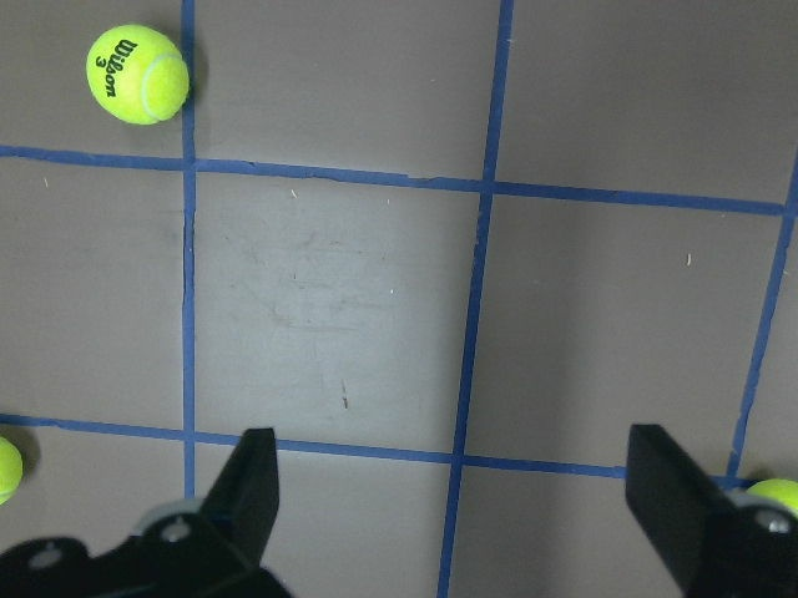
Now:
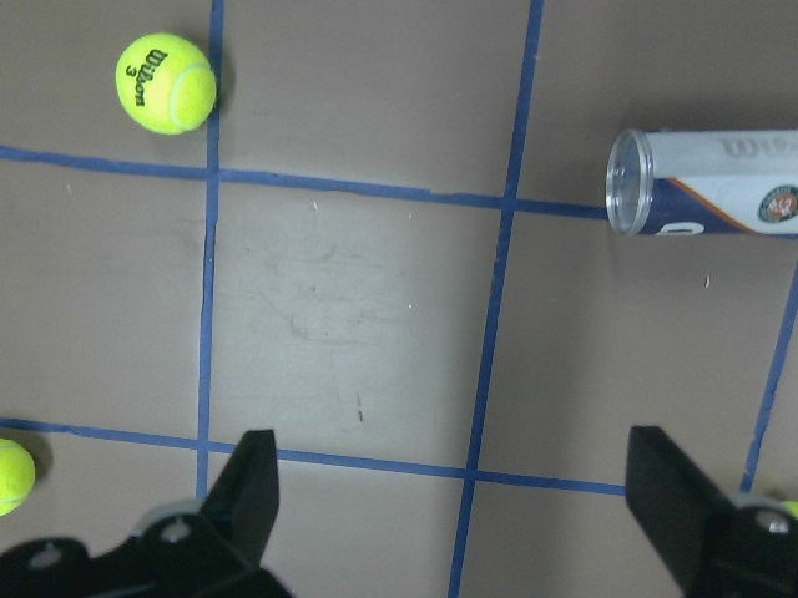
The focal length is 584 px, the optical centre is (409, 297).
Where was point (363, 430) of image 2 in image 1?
[348, 417]
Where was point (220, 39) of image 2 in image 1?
[192, 29]
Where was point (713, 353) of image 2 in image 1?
[697, 331]
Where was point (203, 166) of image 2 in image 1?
[179, 156]
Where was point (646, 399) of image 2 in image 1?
[630, 379]
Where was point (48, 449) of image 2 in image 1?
[34, 442]
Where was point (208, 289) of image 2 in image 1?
[189, 280]
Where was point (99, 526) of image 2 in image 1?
[90, 518]
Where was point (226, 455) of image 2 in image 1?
[216, 448]
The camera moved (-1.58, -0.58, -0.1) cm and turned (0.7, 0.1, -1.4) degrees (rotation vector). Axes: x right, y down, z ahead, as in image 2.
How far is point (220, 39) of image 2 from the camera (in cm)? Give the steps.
In image 1: (192, 29)
Lens distortion: small
Corrected for the turn = (192, 29) rotated by (-0.7, -0.1, 1.4) degrees = (199, 32)
Disparity in x = 199 - 220 = -21 px
Pixels from centre = 199 - 409 = -210 px
Depth = (focal length * move right - pixels from centre * move ahead) / disparity = (584 * (-1.58) - (-210) * (-0.1)) / (-21) = (-922.72 - 21) / (-21) = -943.72 / (-21) = 44.9 cm
